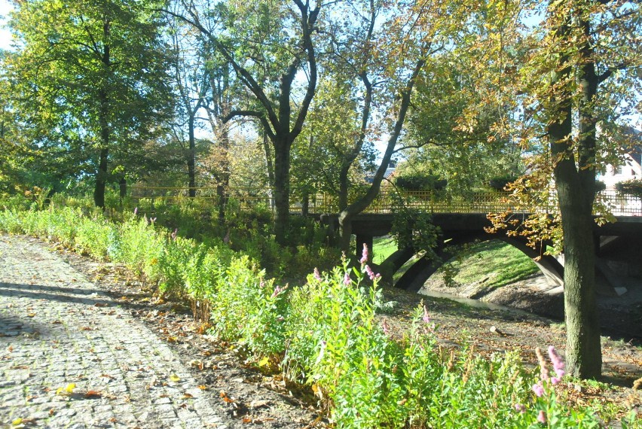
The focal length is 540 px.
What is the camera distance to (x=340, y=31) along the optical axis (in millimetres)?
15391

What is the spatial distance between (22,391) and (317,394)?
7.40 feet

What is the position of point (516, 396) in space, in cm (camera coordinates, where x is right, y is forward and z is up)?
(107, 293, -99)

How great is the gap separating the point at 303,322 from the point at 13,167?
19229 millimetres

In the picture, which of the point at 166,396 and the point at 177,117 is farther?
the point at 177,117

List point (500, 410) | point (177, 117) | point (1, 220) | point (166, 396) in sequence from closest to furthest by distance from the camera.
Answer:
point (500, 410)
point (166, 396)
point (1, 220)
point (177, 117)

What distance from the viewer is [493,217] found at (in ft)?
31.2

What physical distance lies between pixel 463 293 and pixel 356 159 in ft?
56.9

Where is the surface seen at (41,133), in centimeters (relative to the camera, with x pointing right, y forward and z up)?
(-863, 1658, 250)

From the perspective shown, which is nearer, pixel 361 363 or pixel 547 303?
pixel 361 363

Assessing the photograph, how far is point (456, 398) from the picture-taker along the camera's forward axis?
3135 mm

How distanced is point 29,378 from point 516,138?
6.31 metres

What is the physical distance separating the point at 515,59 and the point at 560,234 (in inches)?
117

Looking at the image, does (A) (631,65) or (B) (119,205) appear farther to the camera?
(B) (119,205)

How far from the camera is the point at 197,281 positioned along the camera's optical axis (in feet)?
21.8

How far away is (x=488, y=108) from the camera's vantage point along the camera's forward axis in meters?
8.20

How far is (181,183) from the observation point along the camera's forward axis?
32.0 meters

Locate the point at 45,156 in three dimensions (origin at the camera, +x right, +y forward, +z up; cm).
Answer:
(-808, 1578, 171)

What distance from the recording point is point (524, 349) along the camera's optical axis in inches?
348

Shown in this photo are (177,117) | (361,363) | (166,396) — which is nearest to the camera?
(361,363)

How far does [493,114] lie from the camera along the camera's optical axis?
886cm

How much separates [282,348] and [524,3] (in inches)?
227

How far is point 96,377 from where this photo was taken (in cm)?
445
